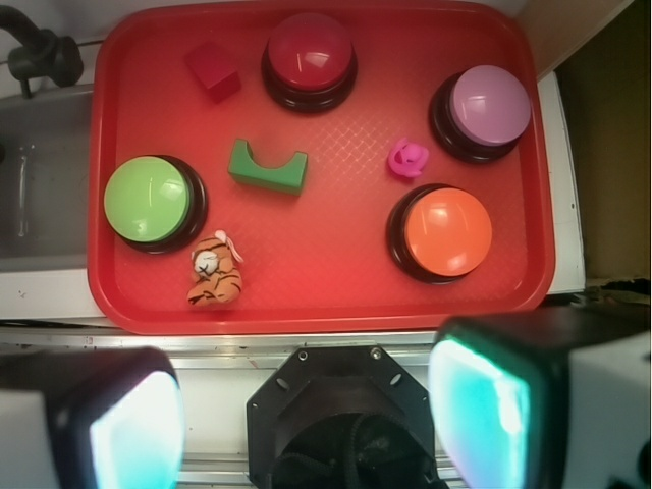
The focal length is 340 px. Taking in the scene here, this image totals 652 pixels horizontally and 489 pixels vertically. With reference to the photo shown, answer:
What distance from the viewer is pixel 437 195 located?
267 mm

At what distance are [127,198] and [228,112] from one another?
4.68 inches

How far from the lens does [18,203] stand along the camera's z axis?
1.016ft

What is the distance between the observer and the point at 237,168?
271 mm

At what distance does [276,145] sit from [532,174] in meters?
0.237

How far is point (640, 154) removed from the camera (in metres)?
0.243

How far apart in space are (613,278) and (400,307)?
19.7 cm

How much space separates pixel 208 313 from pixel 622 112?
396mm

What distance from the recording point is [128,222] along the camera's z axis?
0.264 m

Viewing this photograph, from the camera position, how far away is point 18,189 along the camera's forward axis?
0.308 meters

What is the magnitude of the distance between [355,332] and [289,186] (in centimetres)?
13.5

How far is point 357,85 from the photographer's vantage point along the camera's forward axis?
310 mm

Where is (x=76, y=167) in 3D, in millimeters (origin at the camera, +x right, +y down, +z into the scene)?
(-224, -79, 310)

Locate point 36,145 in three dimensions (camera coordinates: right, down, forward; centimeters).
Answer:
(-27.2, -10.4, 31.1)

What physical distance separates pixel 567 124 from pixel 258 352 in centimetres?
37.5

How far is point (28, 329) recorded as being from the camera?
294 mm

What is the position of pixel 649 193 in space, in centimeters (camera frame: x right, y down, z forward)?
(27.1, -4.5, 23.7)

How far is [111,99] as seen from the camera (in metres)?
0.300
